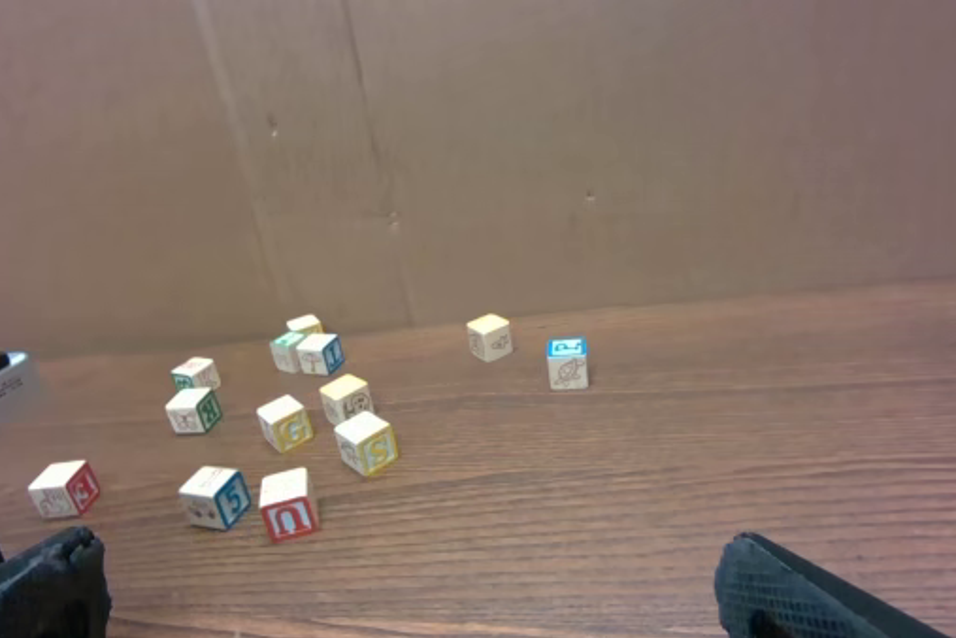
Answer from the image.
I need to know whether the cream cube at (366, 442) is less than 20 centimeters from the hand's fingertips. Return a boolean.
Answer: false
In the photo, does the blue-faced cube at (568, 348) appear to the left of the hand? Return a boolean.
Answer: false
Along the gripper's forward direction, how far do the fingertips have left to the blue-faced cube at (568, 348)? Give it in cm. Leave out the unit.
Answer: 36.4
